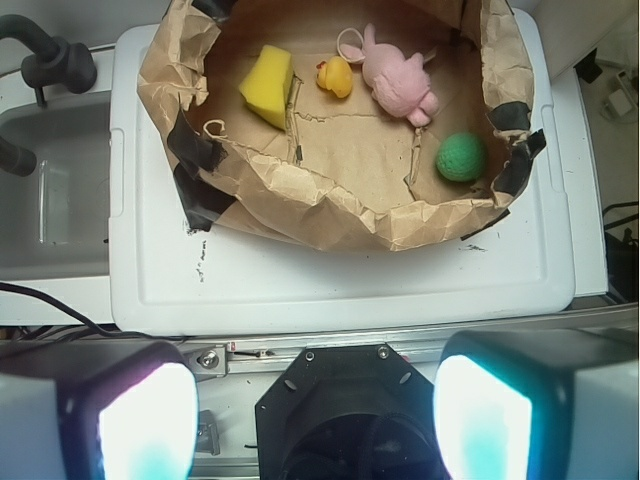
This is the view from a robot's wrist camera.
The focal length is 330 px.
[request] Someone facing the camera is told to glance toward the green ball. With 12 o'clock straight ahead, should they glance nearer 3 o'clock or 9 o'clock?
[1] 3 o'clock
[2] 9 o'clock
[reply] [2]
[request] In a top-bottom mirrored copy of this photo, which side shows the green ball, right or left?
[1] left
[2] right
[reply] [2]
